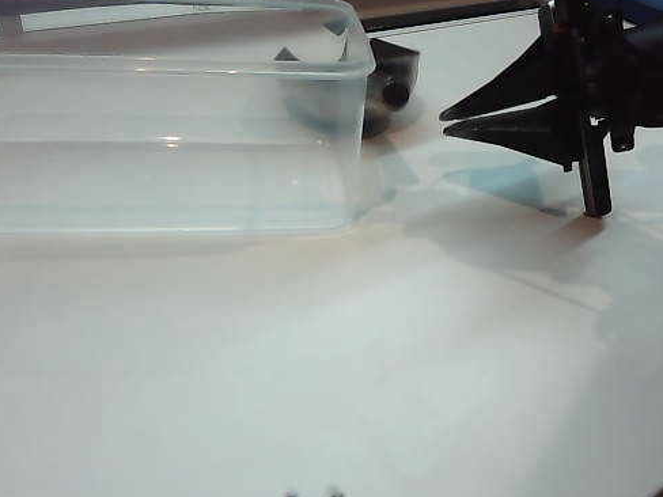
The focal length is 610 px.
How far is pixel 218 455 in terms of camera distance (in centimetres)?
25.2

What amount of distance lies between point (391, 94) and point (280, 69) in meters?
0.19

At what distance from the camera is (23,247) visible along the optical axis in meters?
0.36

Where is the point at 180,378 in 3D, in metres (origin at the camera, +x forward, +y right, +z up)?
(0.286, -0.069, -0.060)

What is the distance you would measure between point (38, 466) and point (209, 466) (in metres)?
0.07

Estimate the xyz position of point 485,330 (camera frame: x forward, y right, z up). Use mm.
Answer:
(319, 81, -43)

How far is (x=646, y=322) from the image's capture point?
327 mm

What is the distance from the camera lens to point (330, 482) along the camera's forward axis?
24.2 cm

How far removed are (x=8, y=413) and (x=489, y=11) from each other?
2.624 feet

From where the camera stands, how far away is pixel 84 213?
39.6cm

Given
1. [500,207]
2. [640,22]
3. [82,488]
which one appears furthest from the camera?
[640,22]

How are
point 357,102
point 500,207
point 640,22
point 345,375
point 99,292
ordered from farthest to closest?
point 640,22, point 500,207, point 357,102, point 99,292, point 345,375

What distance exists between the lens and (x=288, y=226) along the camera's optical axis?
39.4cm

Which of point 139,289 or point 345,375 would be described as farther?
point 139,289

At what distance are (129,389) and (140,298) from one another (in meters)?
0.06

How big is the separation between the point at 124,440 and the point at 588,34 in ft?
1.05

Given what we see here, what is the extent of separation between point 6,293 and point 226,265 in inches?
4.37

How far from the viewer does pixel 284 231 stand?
0.39 m

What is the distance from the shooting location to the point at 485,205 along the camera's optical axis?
426 millimetres

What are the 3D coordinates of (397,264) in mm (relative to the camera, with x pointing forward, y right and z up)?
(365, 39, -9)

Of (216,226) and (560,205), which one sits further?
(560,205)

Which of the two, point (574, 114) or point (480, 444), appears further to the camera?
point (574, 114)

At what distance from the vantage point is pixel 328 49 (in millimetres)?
451
